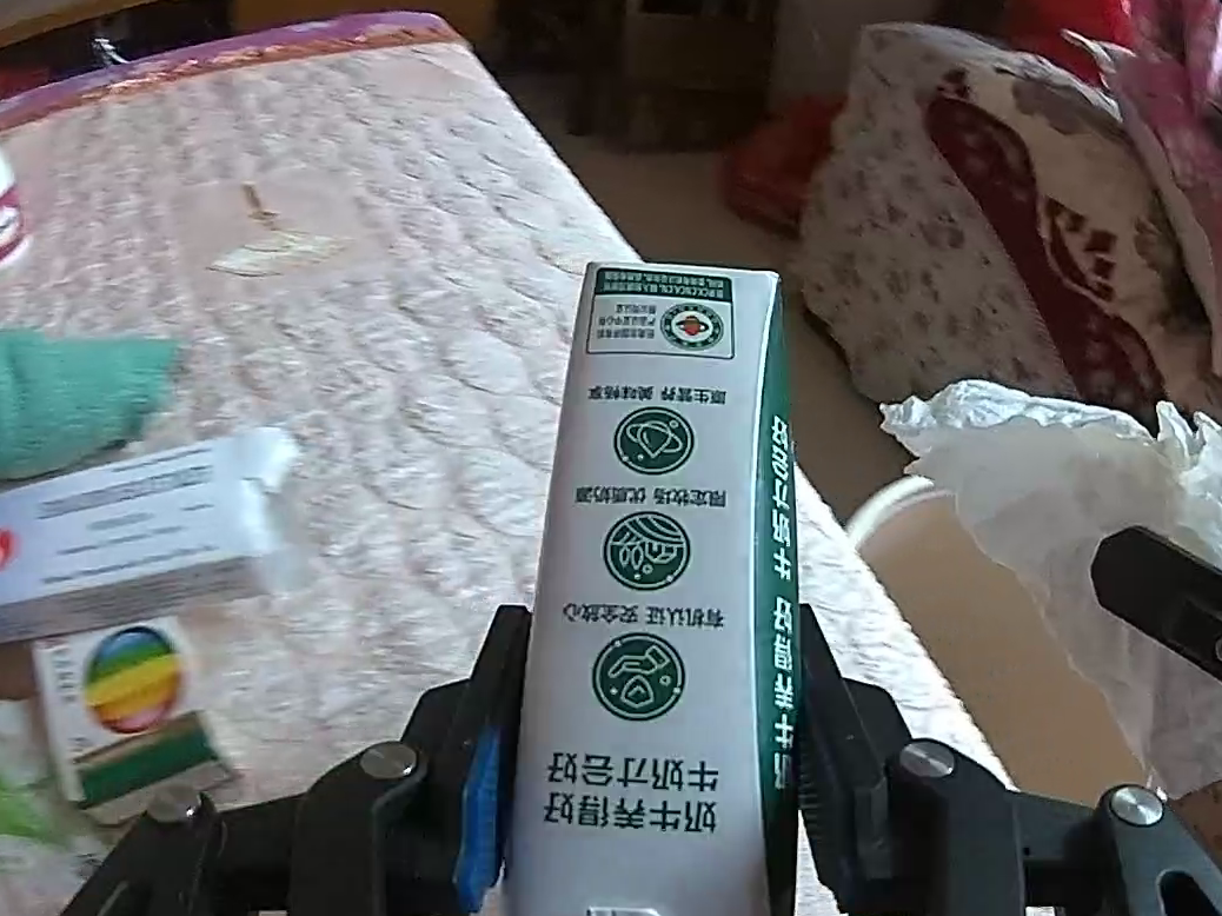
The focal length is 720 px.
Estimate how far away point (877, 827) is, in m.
0.07
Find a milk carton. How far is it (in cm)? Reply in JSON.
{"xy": [666, 621], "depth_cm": 8.7}
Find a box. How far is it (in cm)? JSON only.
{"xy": [105, 546], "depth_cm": 16.1}
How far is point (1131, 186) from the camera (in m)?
0.59
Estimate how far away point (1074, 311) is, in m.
0.61
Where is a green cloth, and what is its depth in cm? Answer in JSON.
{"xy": [34, 405], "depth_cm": 19.6}
